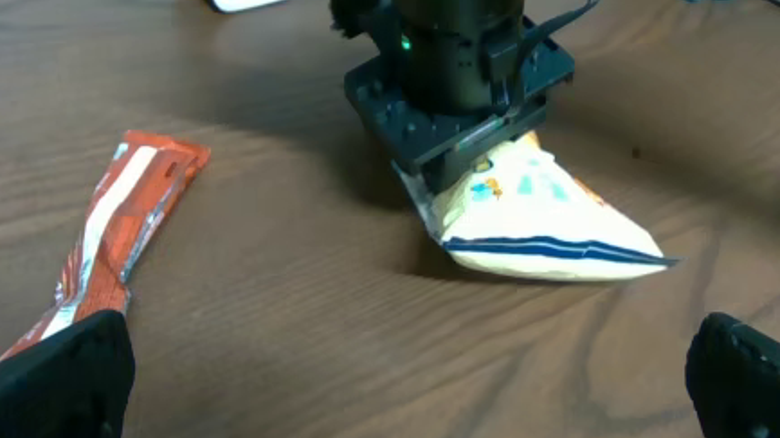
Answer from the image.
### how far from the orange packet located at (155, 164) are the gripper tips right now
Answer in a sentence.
The gap between the jaw tips and the orange packet located at (155, 164) is about 30.2cm.

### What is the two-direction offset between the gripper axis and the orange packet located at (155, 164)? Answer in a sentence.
In the end effector's frame, pointing the fingers straight at the orange packet located at (155, 164) calls for a shift of 15.2cm left and 9.9cm down.

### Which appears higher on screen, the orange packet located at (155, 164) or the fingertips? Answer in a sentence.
In the camera image, the orange packet located at (155, 164) appears higher than the fingertips.

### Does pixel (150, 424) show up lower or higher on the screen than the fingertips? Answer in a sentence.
In the picture, pixel (150, 424) appears lower than the fingertips.

